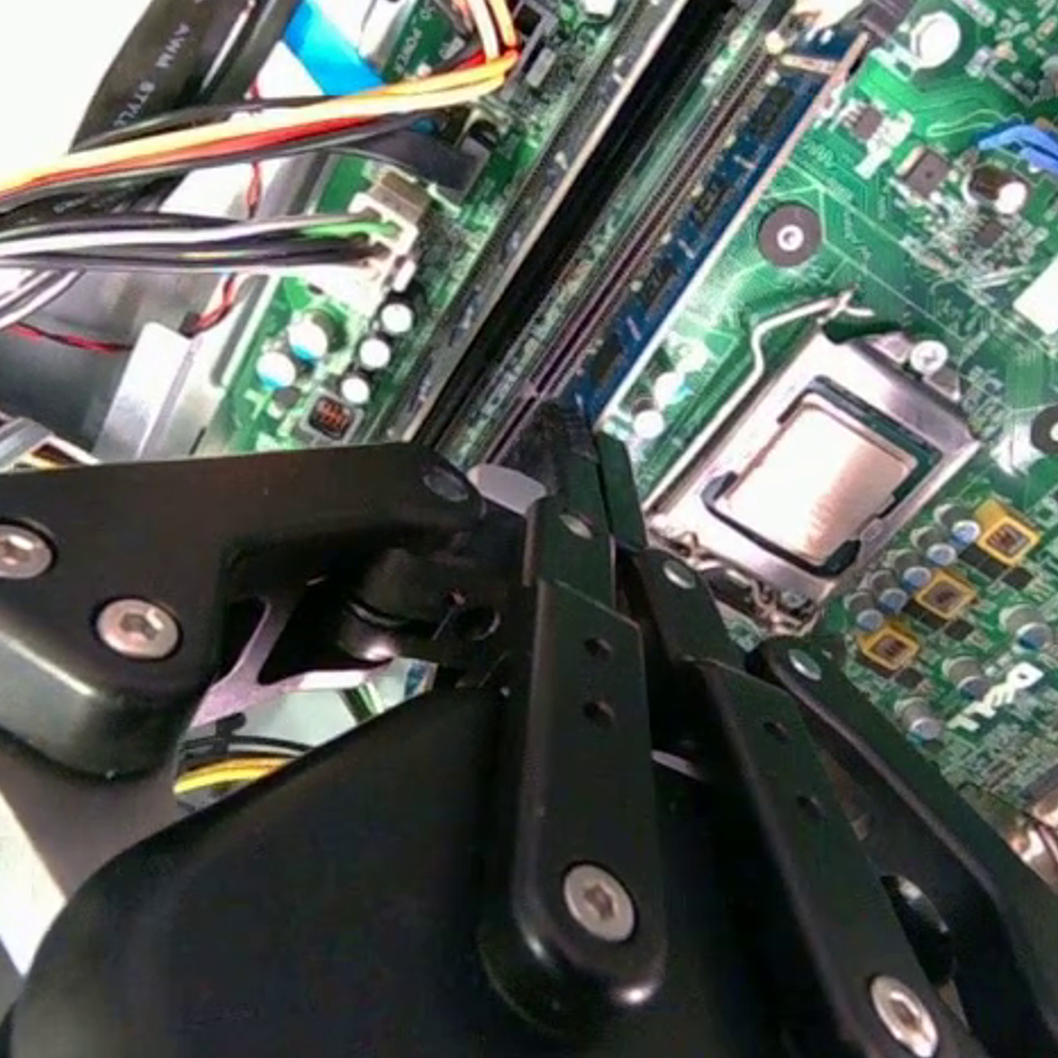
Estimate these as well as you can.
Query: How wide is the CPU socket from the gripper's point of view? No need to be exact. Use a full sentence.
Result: To fit around the CPU socket, the fingers should spread 0.06 meters.
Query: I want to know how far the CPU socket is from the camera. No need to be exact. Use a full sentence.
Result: The depth of the CPU socket is 0.19 meters.
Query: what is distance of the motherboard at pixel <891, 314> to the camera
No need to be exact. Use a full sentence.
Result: From the lens, the motherboard at pixel <891, 314> is about 0.18 meters away.
